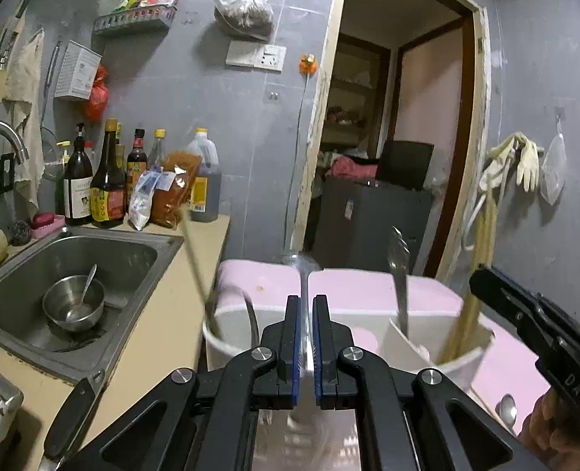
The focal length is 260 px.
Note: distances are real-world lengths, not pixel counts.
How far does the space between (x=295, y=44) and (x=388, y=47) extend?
1.690m

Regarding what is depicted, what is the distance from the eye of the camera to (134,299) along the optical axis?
30.2 cm

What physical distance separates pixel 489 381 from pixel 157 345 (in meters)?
0.417

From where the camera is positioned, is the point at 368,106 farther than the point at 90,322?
Yes

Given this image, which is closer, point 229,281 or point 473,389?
point 473,389

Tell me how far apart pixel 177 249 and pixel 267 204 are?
36.3cm

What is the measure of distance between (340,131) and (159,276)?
1970 mm

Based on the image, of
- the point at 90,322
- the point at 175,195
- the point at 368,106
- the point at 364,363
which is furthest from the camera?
the point at 368,106

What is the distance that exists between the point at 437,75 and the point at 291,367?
1828 mm

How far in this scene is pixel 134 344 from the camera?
0.229 metres

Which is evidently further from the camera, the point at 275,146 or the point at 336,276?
the point at 275,146

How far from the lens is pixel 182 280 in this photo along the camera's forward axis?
0.379m

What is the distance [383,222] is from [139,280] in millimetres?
1132

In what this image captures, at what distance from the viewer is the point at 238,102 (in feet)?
2.195

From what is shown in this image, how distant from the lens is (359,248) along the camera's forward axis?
1.286 meters

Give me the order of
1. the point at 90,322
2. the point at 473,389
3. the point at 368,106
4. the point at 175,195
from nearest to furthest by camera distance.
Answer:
the point at 473,389
the point at 90,322
the point at 175,195
the point at 368,106

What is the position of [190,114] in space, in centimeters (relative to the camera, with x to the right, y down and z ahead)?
(-29.5, -35.4, 65.6)

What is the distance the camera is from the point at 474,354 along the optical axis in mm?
110

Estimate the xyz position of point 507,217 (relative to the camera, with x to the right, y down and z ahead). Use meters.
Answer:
(0.896, -0.078, 0.777)

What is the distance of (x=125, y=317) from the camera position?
26.1cm

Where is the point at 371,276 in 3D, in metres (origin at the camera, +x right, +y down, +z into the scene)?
(0.162, 0.080, 0.486)

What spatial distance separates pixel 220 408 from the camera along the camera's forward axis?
55 mm

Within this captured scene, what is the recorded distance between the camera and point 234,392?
0.061 meters
